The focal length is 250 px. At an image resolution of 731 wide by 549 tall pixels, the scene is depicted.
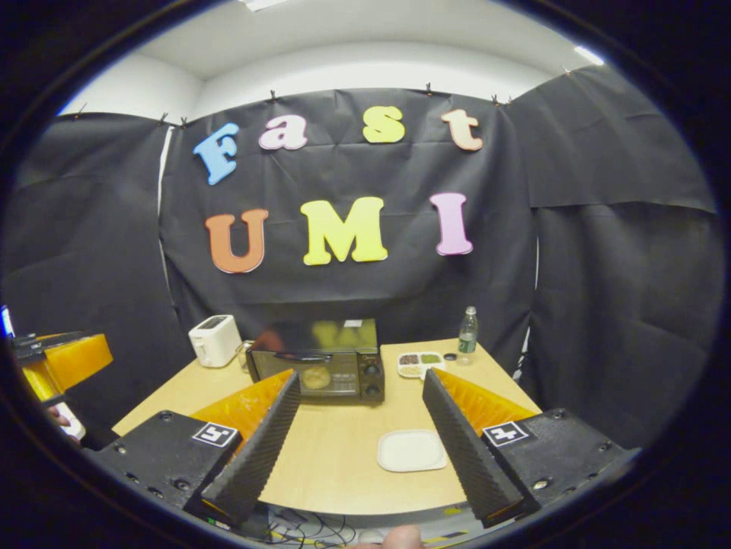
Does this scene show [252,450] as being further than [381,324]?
No

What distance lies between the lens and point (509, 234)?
40.28 inches

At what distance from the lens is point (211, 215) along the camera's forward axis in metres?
0.90

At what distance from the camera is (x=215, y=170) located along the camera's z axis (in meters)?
0.88

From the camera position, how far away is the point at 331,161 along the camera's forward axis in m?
0.98

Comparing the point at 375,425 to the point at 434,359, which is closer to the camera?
the point at 375,425

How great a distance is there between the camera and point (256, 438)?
0.227 feet

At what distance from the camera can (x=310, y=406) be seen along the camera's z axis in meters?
0.57

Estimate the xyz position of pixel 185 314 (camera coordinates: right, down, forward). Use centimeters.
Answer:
(-81.7, 20.2, 87.8)

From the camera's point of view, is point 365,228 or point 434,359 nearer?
point 434,359

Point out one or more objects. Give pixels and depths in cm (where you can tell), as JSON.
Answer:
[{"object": "water bottle", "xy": [468, 334]}, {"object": "divided snack dish", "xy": [420, 364], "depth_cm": 73.8}, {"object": "empty white plate", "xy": [412, 450], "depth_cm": 38.8}, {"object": "food", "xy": [316, 377], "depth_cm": 55.1}]

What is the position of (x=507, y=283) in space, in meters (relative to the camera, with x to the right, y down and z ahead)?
(0.681, 0.044, 1.033)

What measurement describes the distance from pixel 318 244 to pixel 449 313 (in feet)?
2.21

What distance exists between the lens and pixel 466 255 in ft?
3.38

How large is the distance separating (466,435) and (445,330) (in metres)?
1.06

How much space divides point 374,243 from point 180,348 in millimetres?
1033

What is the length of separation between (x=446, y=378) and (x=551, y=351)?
3.735 ft

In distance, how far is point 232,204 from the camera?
0.93 metres
